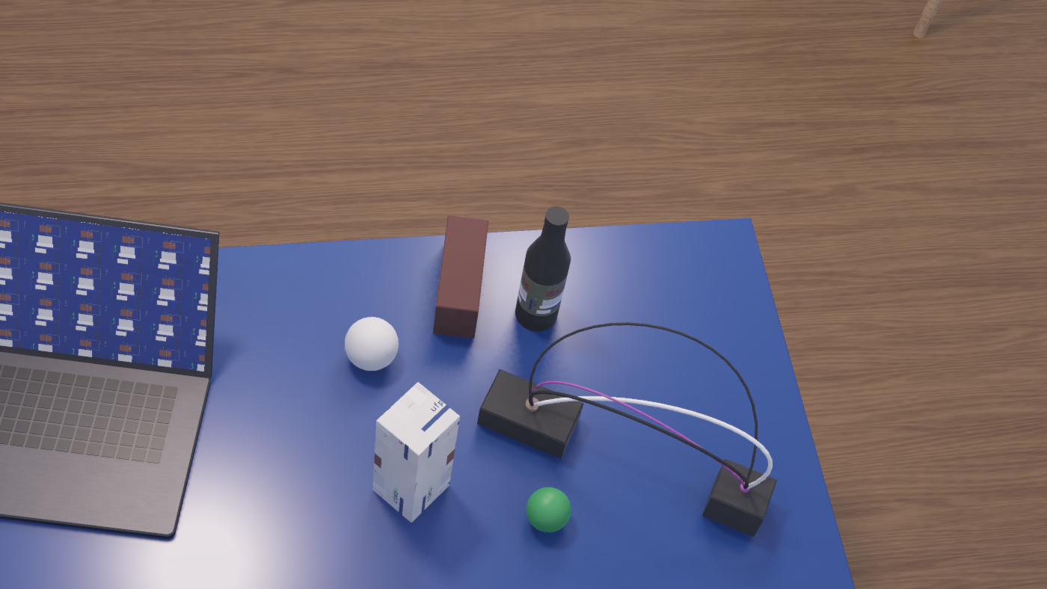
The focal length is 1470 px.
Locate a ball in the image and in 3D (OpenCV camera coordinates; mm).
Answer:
(371, 344), at (-199, 65, 1924)

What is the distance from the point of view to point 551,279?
193.4cm

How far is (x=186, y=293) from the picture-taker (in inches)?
73.98

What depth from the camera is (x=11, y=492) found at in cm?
181.5

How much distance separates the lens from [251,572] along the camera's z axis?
1805 mm

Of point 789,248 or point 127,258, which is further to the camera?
point 789,248

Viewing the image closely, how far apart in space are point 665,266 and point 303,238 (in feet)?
3.405

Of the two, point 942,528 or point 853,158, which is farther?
point 853,158

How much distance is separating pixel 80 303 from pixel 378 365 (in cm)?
38.9

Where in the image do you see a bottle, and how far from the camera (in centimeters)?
(544, 274), 192.6 centimeters

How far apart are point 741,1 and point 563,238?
172.3 cm

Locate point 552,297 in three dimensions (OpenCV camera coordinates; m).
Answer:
(0.039, 0.005, 1.975)

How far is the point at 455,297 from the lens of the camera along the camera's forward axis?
1.974m

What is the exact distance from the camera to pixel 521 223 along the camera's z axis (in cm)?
301.5

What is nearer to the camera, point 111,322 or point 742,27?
point 111,322

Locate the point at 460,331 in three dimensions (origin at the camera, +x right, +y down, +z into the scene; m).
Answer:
(-0.086, 0.051, 2.011)

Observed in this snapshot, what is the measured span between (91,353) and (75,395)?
0.194ft

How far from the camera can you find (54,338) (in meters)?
1.910

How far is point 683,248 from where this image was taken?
7.049 feet
